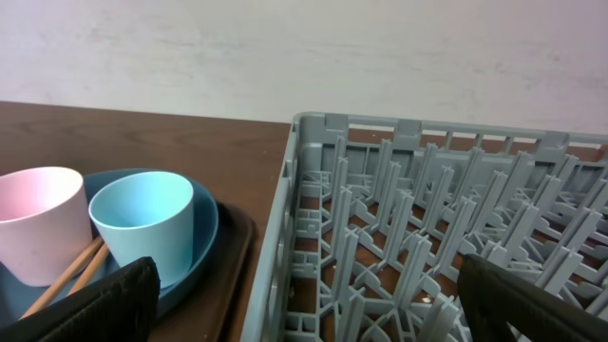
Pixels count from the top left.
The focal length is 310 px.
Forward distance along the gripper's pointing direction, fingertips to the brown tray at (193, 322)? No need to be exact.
Around 4 inches
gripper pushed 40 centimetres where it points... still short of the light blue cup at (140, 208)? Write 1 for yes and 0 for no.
0
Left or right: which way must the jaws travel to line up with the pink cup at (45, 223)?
Left
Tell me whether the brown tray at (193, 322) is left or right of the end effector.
Left
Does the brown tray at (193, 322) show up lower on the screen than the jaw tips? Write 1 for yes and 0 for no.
1
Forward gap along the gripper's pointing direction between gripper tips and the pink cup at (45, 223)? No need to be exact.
Around 5 inches
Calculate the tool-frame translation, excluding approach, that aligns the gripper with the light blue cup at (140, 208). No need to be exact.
Left 6 inches, down 3 inches
